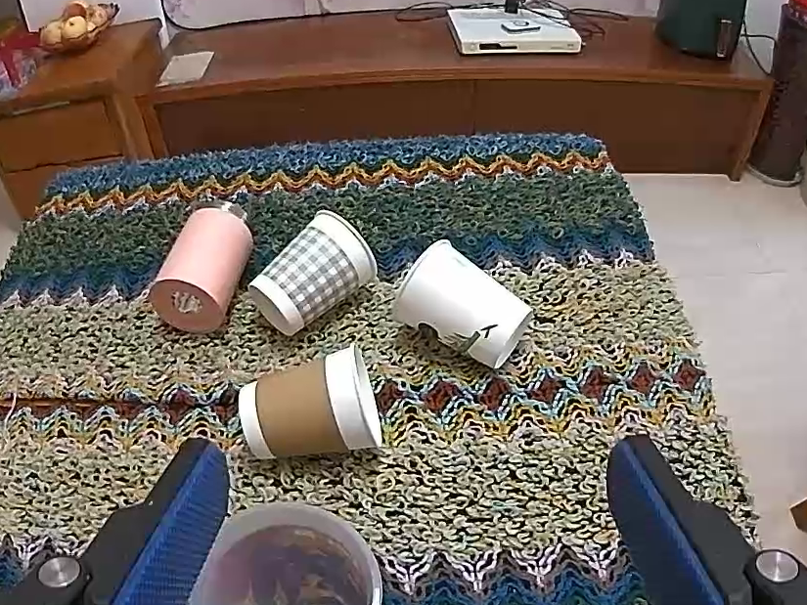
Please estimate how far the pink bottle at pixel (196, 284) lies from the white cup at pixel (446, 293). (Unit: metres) 0.190 m
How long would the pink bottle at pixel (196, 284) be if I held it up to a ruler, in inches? 4.5 in
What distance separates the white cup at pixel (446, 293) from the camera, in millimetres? 428 mm
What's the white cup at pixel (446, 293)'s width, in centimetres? 5.9 cm
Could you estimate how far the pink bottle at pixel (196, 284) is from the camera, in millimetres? 440 mm
